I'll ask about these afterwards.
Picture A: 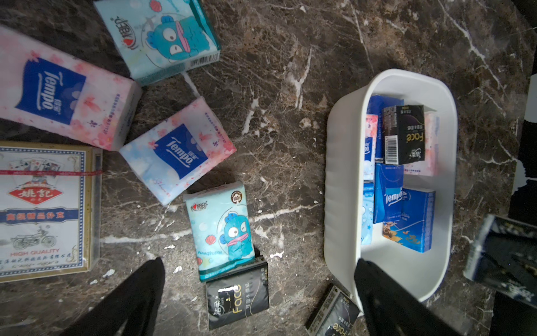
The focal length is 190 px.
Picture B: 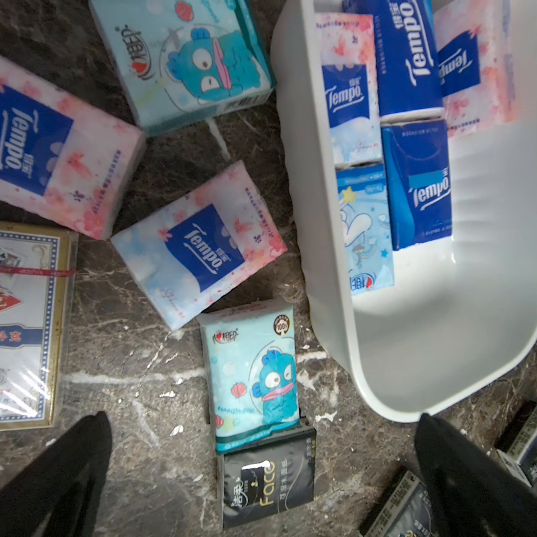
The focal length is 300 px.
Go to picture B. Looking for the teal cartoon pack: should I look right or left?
Left.
